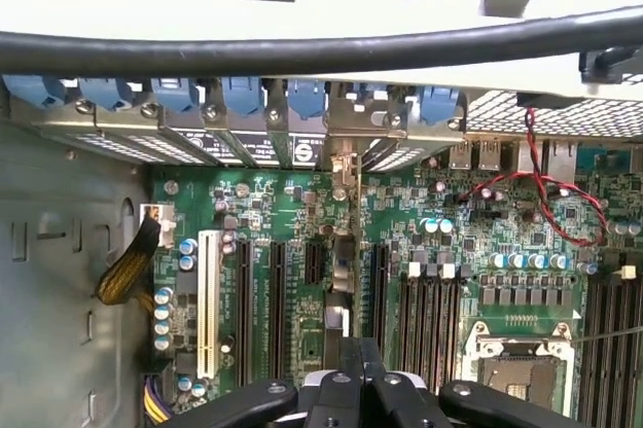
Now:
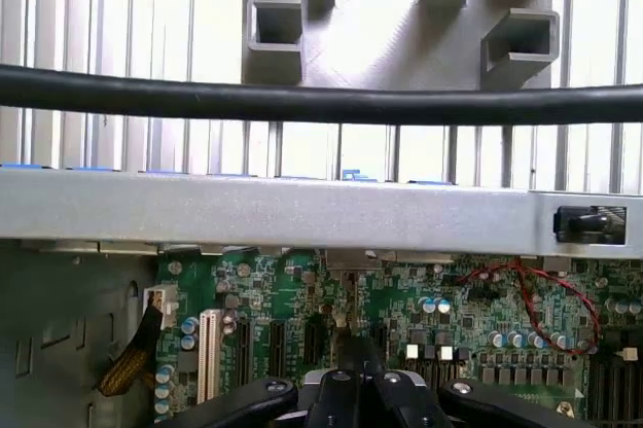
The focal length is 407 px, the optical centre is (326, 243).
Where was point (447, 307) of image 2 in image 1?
[448, 227]
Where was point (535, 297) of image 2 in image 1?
[537, 218]
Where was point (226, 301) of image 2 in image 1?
[225, 222]
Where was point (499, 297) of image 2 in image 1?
[501, 218]
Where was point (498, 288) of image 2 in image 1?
[500, 209]
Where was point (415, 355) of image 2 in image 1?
[417, 273]
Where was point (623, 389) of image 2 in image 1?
[619, 309]
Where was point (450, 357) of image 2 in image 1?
[452, 275]
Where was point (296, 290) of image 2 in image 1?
[296, 211]
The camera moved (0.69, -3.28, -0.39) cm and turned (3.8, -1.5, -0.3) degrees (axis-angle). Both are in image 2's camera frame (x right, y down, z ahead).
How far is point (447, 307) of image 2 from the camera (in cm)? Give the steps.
Match in image 1: (448, 227)
Lens distortion: small
With the camera's turn undone = (448, 227) rotated by (-3.8, 1.5, 0.3) degrees = (460, 255)
Disparity in y = 255 − 307 = -52 px
Pixels from centre = 255 − 243 = 12 px
Depth = (focal length × move down − pixels from centre × move ahead) ÷ disparity = (407 × (-3.28) − 12 × (-0.39)) ÷ (-52) = (-1334.96 − (-4.68)) ÷ (-52) = -1330.28 ÷ (-52) = 25.6 cm
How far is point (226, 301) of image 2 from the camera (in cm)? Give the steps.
Match in image 1: (225, 222)
Lens distortion: small
With the camera's turn undone = (225, 222) rotated by (-3.8, 1.5, 0.3) degrees = (236, 249)
Disparity in y = 249 − 301 = -52 px
Pixels from centre = 249 − 243 = 6 px
Depth = (focal length × move down − pixels from centre × move ahead) ÷ disparity = (407 × (-3.28) − 6 × (-0.39)) ÷ (-52) = (-1334.96 − (-2.34)) ÷ (-52) = -1332.62 ÷ (-52) = 25.6 cm
